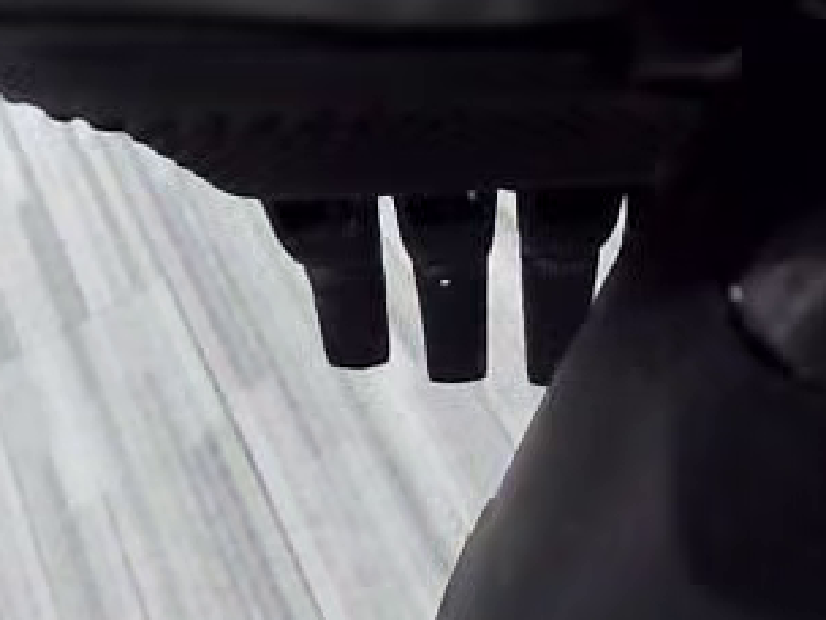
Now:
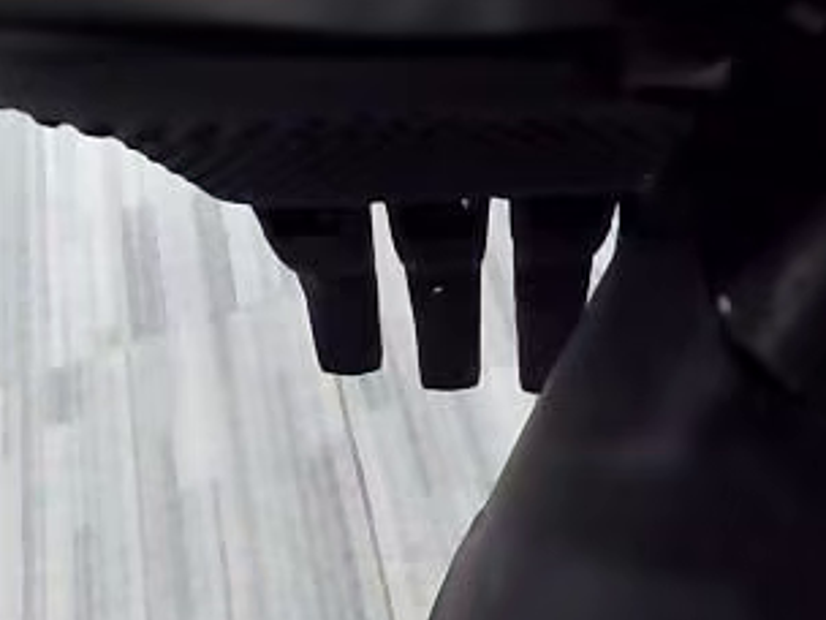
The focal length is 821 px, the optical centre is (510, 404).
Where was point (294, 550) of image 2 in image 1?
[198, 542]
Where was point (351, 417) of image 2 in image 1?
[229, 400]
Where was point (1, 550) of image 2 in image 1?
out of view
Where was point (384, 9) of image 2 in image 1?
on the gripper
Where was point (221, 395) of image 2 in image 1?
[92, 407]
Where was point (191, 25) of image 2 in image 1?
on the gripper
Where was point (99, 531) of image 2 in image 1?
out of view
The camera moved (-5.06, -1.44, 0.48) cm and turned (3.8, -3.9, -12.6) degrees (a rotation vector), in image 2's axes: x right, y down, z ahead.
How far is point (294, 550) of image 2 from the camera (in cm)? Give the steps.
Same point in image 1: (198, 542)
Lens distortion: small
With the camera's turn undone = (198, 542) rotated by (-3.8, 3.9, 12.6) degrees = (229, 529)
Disparity in x = 229 - 294 = -65 px
Pixels from centre = 229 - 510 = -281 px
Depth = (focal length * move right - pixels from centre * move ahead) / disparity = (821 * (-5.06) - (-281) * 0.48) / (-65) = (-4154.26 - (-134.88)) / (-65) = -4019.38 / (-65) = 61.8 cm
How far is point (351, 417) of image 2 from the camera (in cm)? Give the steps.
Same point in image 1: (229, 400)
Lens distortion: small
With the camera's turn undone = (229, 400) rotated by (-3.8, 3.9, 12.6) degrees = (291, 400)
Disparity in x = 291 - 351 = -60 px
Pixels from centre = 291 - 510 = -219 px
Depth = (focal length * move right - pixels from centre * move ahead) / disparity = (821 * (-5.06) - (-219) * 0.48) / (-60) = (-4154.26 - (-105.12)) / (-60) = -4049.14 / (-60) = 67.5 cm
